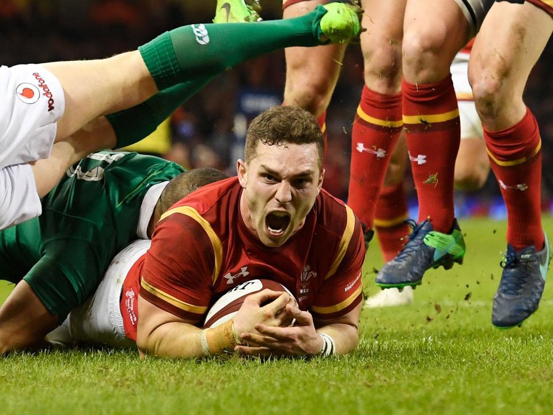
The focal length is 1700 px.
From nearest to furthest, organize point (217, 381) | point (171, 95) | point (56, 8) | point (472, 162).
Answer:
1. point (217, 381)
2. point (171, 95)
3. point (472, 162)
4. point (56, 8)

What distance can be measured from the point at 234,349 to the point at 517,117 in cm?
262

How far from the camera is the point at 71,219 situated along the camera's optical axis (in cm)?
729

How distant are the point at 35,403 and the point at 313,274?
2049 millimetres

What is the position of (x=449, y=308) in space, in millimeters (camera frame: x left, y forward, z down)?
(-1118, 11023, 655)

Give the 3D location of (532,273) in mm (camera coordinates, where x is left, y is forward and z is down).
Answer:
(-1253, 8328, 323)

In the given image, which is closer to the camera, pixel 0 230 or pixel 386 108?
pixel 0 230

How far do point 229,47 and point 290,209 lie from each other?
140 centimetres

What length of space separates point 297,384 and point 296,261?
1.40 m

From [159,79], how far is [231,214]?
3.62 feet

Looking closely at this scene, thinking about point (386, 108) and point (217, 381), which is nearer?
point (217, 381)

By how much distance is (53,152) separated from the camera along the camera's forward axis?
7.01m

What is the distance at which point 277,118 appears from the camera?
6.05 m

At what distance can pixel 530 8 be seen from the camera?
303 inches

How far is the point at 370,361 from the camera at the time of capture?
601 centimetres

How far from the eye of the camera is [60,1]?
26109 millimetres

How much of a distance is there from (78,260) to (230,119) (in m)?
19.6

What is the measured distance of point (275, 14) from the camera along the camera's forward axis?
26.6 meters

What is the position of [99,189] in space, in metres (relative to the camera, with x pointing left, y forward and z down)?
(0.78, 7.55, -0.08)

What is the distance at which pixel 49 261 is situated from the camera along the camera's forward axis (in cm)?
700

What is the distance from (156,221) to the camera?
7531mm

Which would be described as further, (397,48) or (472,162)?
(472,162)

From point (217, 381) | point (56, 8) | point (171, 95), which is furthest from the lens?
point (56, 8)
